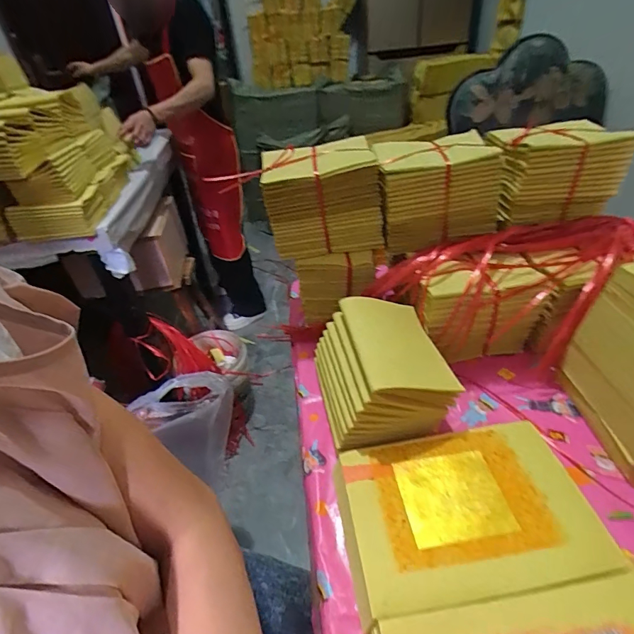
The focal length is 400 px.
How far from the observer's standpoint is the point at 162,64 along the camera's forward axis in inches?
56.55

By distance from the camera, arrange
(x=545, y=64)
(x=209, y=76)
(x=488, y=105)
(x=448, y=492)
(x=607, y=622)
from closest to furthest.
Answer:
(x=607, y=622), (x=448, y=492), (x=545, y=64), (x=488, y=105), (x=209, y=76)

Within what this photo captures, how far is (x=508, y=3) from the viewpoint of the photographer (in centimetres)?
192.2

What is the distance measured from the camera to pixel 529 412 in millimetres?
517

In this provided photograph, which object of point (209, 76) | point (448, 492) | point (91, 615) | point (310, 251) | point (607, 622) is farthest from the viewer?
point (209, 76)

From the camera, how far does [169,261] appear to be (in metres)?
1.416

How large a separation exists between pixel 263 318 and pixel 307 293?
50.14 inches

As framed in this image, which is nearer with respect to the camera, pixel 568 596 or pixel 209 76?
pixel 568 596

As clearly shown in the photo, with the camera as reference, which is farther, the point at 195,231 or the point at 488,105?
the point at 195,231

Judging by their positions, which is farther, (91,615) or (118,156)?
(118,156)

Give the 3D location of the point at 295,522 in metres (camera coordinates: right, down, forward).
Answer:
(-0.064, 0.610, 1.180)

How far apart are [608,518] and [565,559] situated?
3.95 inches

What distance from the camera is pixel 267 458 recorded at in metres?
1.354

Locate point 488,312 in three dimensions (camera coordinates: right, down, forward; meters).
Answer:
(0.232, -0.006, 0.537)

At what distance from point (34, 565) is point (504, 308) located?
529mm

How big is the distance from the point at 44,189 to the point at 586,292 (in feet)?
3.335

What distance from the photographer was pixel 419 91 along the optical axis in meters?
2.201

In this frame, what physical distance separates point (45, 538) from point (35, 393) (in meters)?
0.072

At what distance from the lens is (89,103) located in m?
1.420

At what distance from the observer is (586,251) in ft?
1.781

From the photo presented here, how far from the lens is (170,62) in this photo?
4.579 feet

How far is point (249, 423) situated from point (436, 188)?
115.8 centimetres

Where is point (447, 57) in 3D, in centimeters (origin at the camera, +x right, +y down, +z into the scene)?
(72.7, -144.0, 220.6)
